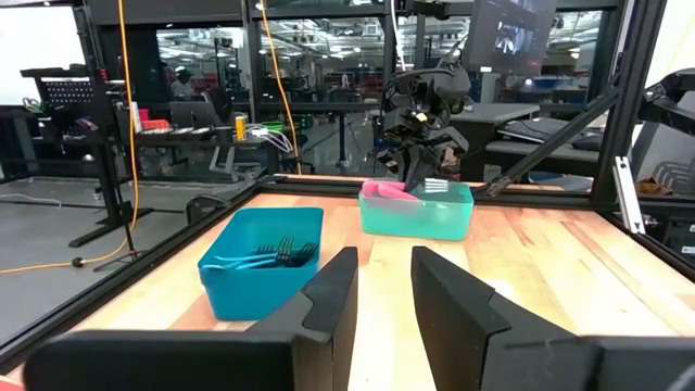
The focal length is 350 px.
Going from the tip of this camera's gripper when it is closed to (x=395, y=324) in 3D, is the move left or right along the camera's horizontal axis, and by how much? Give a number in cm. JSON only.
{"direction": "right", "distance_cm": 3.8}

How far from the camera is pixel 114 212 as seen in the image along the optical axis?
275.8 cm

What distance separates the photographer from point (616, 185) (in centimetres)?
64.9

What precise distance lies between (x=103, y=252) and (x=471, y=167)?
250.9 cm

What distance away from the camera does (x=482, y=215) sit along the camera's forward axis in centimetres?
67.5

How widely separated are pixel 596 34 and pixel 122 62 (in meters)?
4.712

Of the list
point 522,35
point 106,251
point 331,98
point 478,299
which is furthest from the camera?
point 331,98

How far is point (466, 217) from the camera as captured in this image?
55.0cm

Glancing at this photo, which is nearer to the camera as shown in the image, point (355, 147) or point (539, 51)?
point (539, 51)

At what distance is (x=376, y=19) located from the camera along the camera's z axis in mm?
3405

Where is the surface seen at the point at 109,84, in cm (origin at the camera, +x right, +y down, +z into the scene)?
(-141.7, -67.4, 204.1)

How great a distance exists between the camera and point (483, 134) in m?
1.053

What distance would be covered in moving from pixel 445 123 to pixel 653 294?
36.8 cm

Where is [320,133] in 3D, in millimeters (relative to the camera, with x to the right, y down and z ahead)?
(-310, -686, 3660)

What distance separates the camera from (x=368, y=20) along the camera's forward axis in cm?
341.2

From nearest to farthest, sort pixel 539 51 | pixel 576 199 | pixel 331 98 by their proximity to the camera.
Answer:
pixel 576 199 → pixel 539 51 → pixel 331 98

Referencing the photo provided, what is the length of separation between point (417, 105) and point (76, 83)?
222.1 centimetres

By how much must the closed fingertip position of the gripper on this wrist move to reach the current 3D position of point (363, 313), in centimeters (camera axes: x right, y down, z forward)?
(0.4, 10.9, 28.3)

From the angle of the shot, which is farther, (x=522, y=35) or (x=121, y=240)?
(x=121, y=240)

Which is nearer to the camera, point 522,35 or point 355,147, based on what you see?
point 522,35

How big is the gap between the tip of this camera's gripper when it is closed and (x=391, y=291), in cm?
33.9

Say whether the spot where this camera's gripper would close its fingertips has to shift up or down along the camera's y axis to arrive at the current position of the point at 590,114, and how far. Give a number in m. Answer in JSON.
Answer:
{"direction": "up", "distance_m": 0.176}

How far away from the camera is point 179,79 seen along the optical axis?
12.083 feet

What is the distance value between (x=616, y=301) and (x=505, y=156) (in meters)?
0.663

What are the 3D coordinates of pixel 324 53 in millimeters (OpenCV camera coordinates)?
(-266, -1453, 3509)

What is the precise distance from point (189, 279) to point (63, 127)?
2.340 meters

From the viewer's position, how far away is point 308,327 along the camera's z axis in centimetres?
5.9
